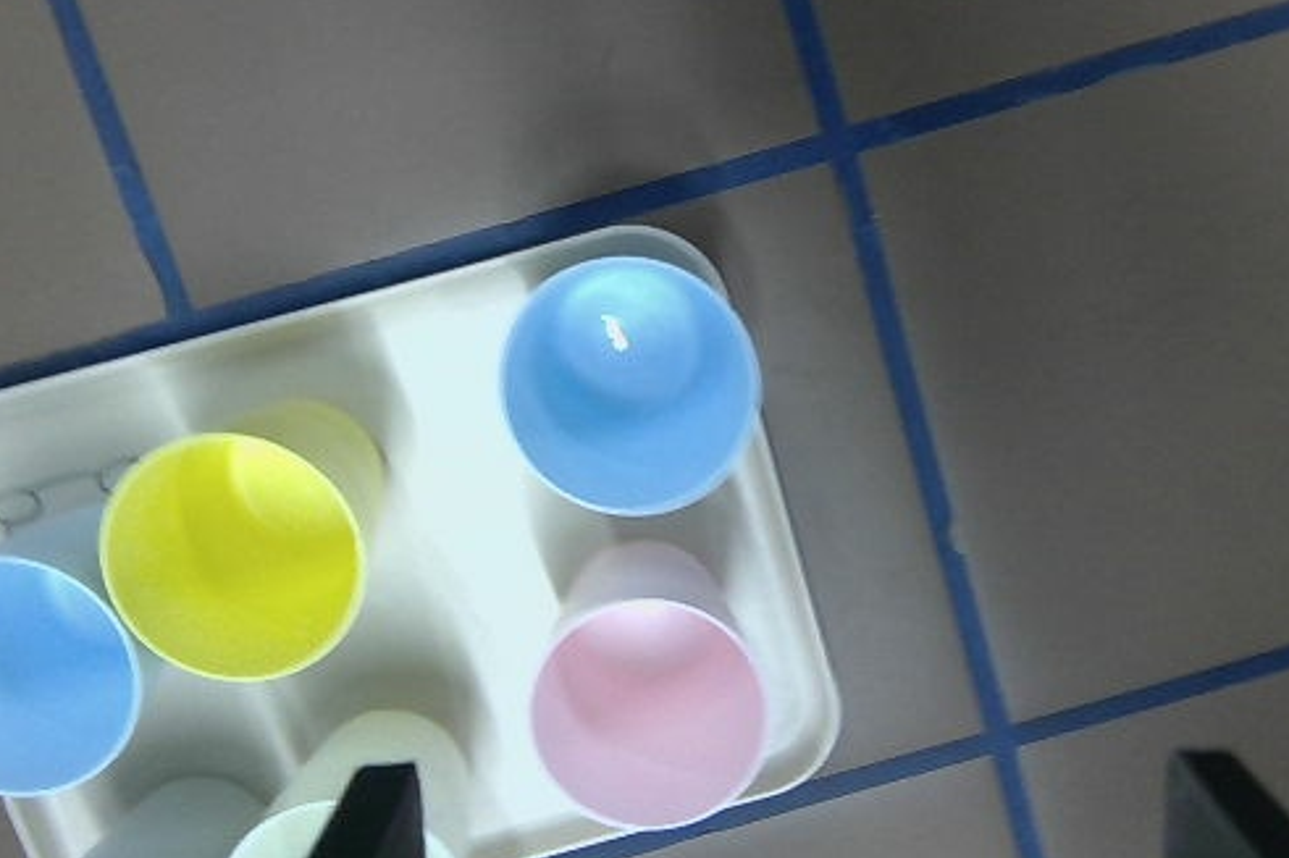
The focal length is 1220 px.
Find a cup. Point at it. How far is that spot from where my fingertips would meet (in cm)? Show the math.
Where the fingertips would meet: at (786, 782), depth ≈ 16.0 cm
Cup: at (647, 683), depth ≈ 40.8 cm
Forward = object depth − fingertip depth = 40.8 − 16.0 = 24.8 cm
Right of the fingertips ≈ -2.8 cm
Down from the fingertips ≈ 5.6 cm
Straight-line distance = √(forward² + right² + down²) = √(24.8² + (-2.8)² + 5.6²) = 25.6 cm
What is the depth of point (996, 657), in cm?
47.2
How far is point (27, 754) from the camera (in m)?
0.363
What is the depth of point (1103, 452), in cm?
45.9
